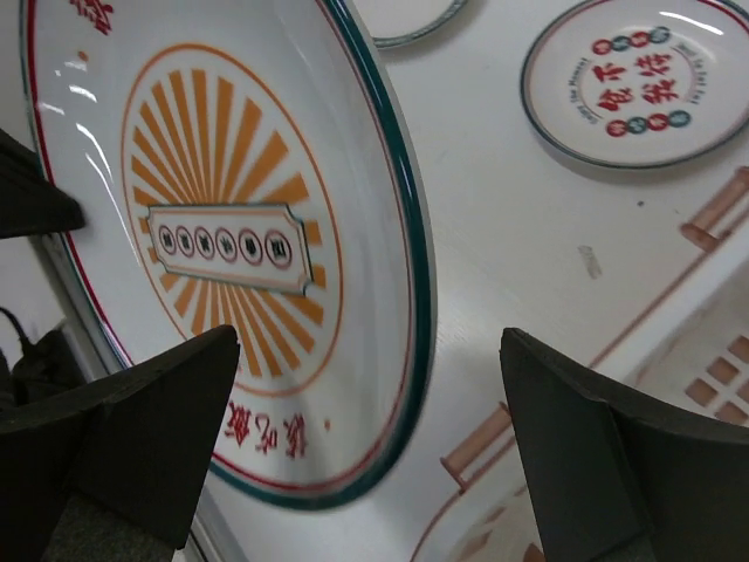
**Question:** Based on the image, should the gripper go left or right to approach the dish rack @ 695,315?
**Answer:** right

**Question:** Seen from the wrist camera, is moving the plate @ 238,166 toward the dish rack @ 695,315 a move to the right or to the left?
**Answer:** right

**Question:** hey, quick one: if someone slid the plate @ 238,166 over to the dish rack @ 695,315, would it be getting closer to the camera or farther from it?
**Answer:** farther

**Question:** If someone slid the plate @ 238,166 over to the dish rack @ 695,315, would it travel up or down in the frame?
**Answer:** down

